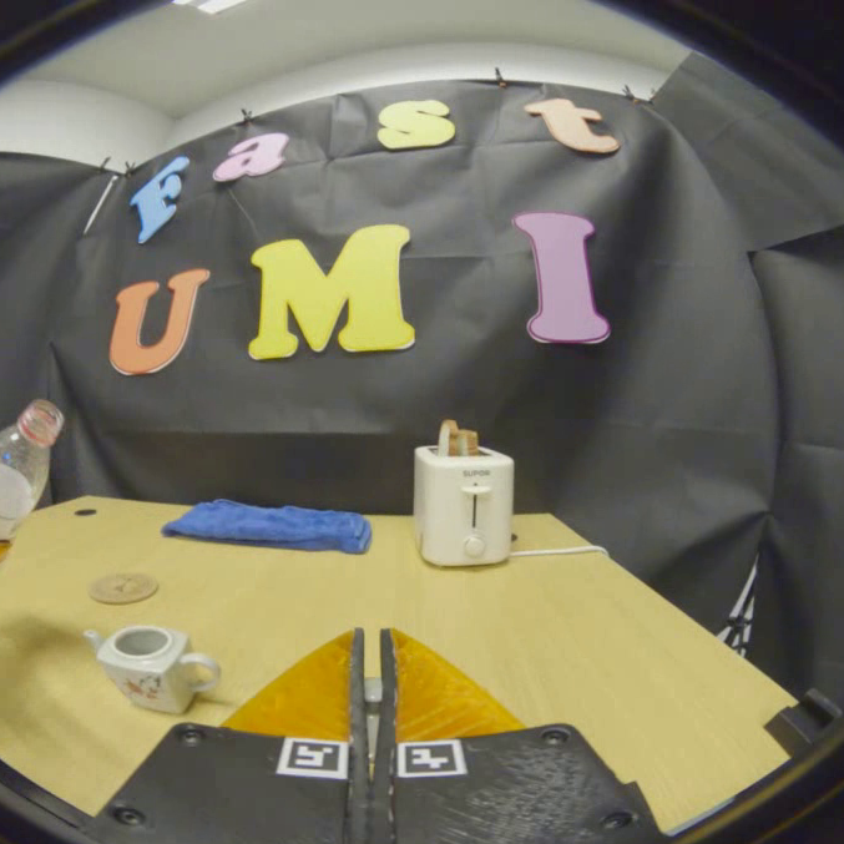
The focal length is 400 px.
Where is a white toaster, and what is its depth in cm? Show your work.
Location: (460, 481)
Edge pixels: (414, 505), (511, 505)
Apparent size = 511 - 414 = 97 px
Real size ≈ 13.5 cm
Distance from the camera = focal length × real size / apparent size = 400 × 13.5 / 97 = 55.7 cm
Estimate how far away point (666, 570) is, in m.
0.602
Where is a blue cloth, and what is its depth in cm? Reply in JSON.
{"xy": [228, 521], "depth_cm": 66.9}
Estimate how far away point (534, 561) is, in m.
0.529
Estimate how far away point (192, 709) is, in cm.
21.5
